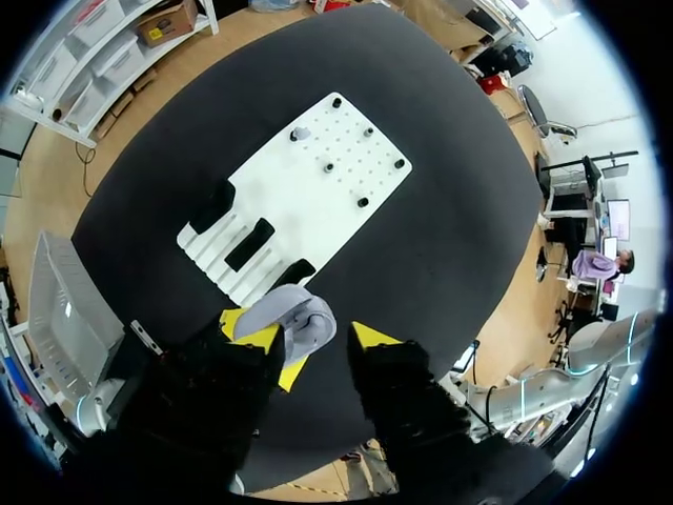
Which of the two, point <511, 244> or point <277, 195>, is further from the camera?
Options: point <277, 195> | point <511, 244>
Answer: point <511, 244>
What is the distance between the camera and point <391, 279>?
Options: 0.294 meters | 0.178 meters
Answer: 0.294 meters
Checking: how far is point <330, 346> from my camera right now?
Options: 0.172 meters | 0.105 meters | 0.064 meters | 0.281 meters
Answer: 0.281 meters
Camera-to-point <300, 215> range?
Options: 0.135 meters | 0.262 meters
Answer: 0.262 meters
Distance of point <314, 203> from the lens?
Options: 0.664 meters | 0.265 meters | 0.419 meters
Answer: 0.265 meters
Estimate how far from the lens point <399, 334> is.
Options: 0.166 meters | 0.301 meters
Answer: 0.301 meters
